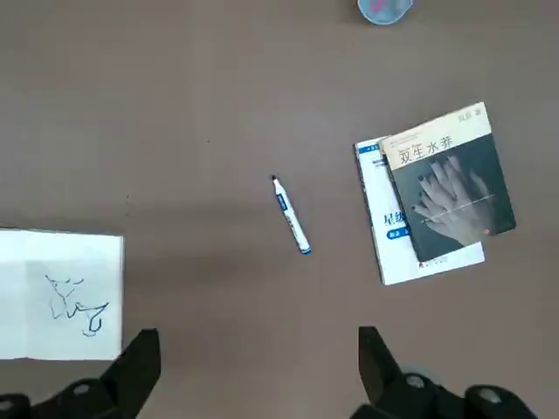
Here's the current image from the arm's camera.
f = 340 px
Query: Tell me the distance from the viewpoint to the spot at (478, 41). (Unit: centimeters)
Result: Approximately 52.9 cm.
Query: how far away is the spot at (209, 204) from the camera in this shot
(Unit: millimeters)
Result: Depth: 542 mm.
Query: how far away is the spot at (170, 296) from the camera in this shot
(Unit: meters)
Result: 0.557 m or so.
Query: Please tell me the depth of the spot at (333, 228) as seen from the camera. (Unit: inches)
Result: It's about 21.8 in away.
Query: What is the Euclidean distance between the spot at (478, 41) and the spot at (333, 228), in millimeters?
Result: I'd say 374 mm.
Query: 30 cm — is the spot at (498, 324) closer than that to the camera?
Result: No
